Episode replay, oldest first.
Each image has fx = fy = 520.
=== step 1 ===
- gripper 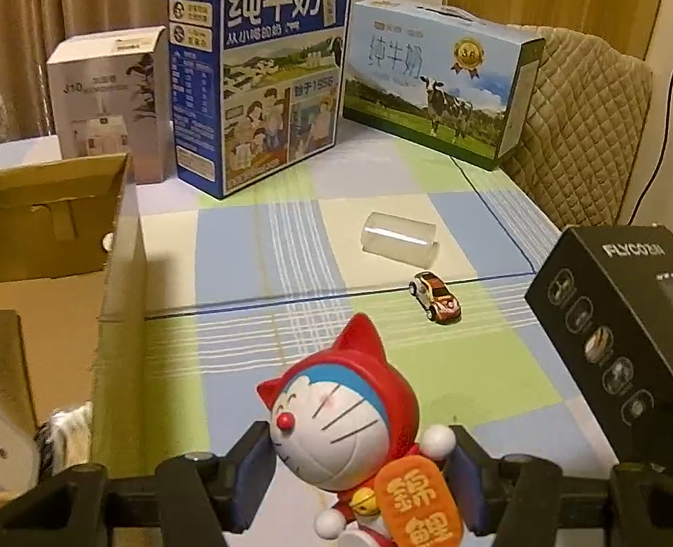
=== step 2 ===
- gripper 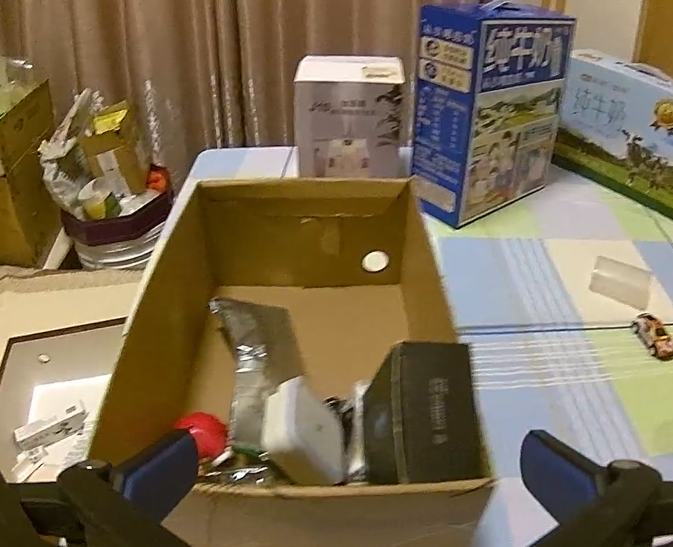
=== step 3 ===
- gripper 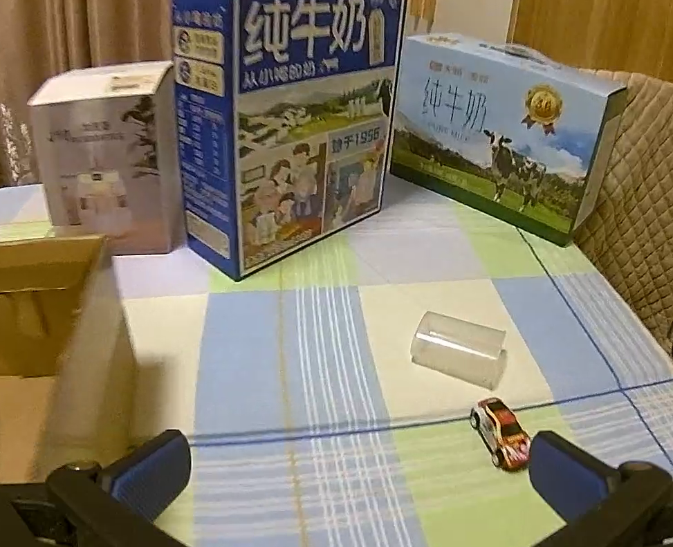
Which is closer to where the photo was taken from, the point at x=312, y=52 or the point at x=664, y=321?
the point at x=312, y=52
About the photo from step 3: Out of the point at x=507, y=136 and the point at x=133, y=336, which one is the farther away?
the point at x=507, y=136
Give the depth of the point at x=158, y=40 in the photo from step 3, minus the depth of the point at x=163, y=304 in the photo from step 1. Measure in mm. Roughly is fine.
861 millimeters
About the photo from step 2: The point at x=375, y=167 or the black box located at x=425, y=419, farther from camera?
the point at x=375, y=167
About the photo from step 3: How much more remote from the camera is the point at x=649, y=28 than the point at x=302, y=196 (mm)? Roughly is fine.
approximately 148 millimeters
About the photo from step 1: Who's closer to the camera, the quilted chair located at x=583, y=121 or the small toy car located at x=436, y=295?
the small toy car
